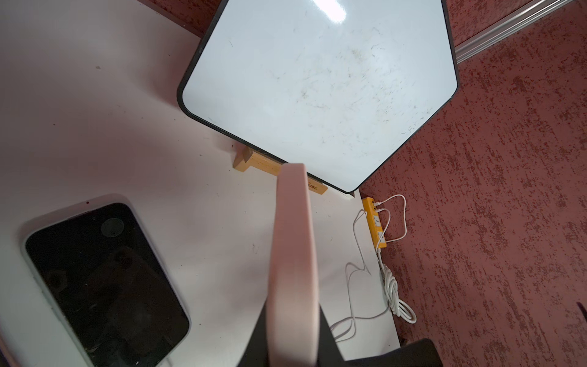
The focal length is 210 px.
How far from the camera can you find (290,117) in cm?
29.9

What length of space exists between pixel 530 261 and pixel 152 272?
770 millimetres

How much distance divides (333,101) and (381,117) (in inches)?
4.59

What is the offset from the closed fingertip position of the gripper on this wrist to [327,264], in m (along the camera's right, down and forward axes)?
(0.078, 0.117, 0.352)

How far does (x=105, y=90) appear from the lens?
0.23m

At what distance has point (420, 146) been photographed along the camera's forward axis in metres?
0.65

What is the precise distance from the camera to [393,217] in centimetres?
69.2

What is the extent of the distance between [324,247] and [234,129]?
31.0 centimetres

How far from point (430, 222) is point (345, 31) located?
0.59 m

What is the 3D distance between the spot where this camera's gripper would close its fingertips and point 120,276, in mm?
189

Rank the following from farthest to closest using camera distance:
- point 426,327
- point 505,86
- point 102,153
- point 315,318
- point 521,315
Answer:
point 426,327 > point 505,86 > point 521,315 > point 102,153 > point 315,318

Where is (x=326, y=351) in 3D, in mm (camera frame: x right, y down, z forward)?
(10, 44, 57)

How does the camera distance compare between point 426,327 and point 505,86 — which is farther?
point 426,327

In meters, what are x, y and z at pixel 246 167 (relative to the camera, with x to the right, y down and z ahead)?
(-0.073, -0.023, 0.339)

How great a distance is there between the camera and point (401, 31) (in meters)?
0.27

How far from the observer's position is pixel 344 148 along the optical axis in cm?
39.0

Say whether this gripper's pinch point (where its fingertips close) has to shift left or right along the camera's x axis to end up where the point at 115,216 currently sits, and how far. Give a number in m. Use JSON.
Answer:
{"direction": "left", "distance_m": 0.172}

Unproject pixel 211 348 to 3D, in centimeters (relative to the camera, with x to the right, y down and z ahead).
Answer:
(-9.2, 18.0, 23.7)

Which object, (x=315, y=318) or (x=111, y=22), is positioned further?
(x=111, y=22)

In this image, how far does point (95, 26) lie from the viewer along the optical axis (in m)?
0.24

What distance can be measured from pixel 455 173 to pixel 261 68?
624 mm

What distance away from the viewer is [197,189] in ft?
0.92

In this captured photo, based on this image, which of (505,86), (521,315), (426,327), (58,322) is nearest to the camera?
(58,322)

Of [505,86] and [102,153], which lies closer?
[102,153]

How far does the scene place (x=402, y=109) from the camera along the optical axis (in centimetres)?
37.9

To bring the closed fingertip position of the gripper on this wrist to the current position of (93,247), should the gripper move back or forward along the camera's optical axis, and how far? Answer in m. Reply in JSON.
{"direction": "forward", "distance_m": 0.089}

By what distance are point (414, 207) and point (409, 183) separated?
7.4cm
